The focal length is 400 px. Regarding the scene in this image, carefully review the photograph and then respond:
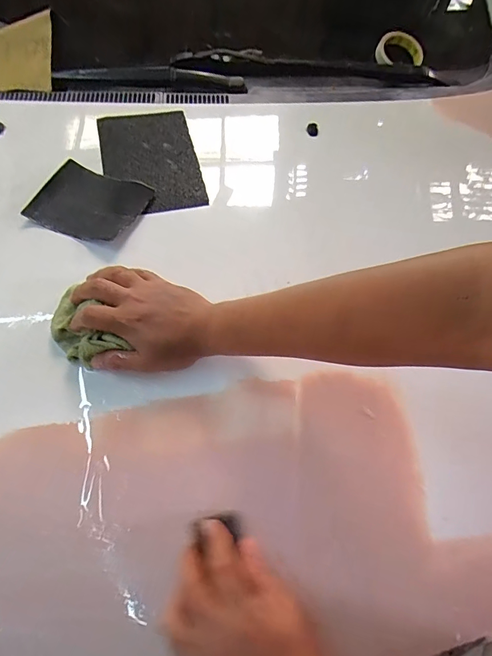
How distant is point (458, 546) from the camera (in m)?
0.41

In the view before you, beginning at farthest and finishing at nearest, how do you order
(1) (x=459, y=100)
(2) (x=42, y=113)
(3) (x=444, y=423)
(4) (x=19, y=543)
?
(1) (x=459, y=100) → (2) (x=42, y=113) → (3) (x=444, y=423) → (4) (x=19, y=543)

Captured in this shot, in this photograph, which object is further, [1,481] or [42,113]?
[42,113]

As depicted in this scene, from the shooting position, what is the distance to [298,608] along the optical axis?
34.0cm

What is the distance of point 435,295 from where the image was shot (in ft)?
0.93

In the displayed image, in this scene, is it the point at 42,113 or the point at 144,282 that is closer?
the point at 144,282

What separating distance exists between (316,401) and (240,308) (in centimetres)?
13.9

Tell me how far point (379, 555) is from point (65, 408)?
0.35m

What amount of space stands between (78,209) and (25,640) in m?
0.48

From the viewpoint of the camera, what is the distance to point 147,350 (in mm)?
422

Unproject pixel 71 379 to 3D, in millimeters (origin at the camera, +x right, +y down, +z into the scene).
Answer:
(-190, 56, 441)

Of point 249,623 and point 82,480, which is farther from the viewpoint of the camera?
point 82,480

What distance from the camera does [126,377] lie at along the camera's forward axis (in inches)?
17.05

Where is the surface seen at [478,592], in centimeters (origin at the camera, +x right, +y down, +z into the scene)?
(23.9, 27.2, 41.6)

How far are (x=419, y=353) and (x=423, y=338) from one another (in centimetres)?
1.5

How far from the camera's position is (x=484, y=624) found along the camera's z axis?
1.362ft

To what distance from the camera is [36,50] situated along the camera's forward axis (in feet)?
2.39

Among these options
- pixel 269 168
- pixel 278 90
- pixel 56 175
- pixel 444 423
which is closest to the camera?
pixel 444 423

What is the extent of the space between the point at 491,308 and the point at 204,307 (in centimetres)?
27.4

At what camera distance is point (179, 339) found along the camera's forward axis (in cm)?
42.0

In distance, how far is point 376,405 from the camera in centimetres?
45.5

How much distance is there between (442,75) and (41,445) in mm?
1026

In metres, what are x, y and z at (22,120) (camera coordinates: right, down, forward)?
(-0.362, -0.337, 0.656)
